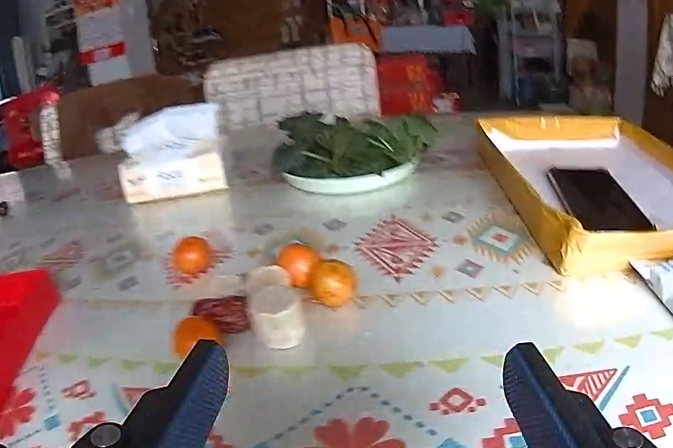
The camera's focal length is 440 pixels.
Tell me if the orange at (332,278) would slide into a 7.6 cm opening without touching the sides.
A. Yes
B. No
A.
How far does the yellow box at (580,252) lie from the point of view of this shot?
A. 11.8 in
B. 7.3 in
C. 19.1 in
A.
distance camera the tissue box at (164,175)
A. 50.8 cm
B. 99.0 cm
A.
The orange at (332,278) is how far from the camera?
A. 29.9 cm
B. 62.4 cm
A.
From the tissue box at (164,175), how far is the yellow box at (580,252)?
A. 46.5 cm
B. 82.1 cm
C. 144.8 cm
A.
